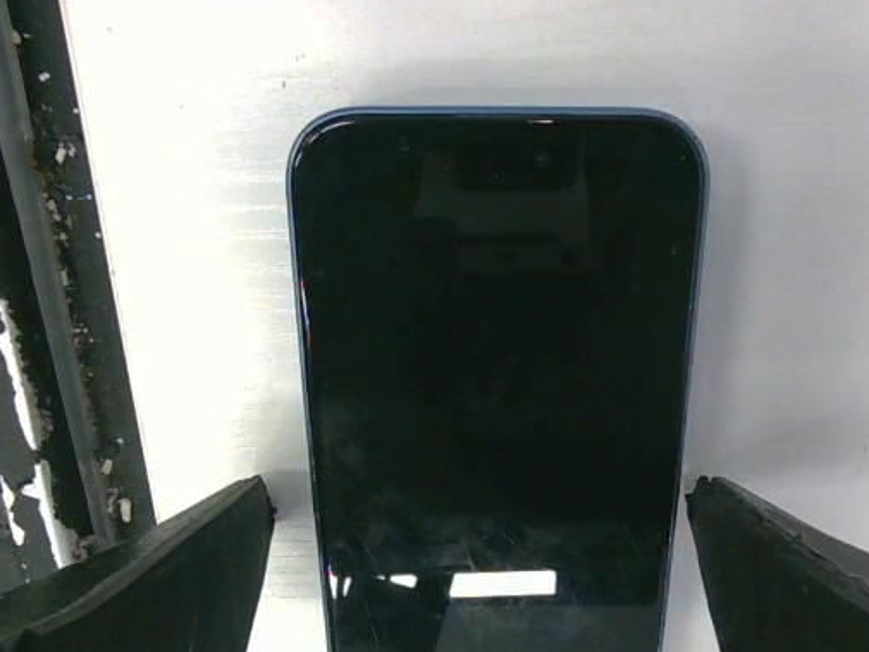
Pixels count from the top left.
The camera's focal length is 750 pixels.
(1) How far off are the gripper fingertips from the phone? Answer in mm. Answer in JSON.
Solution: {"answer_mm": 13}
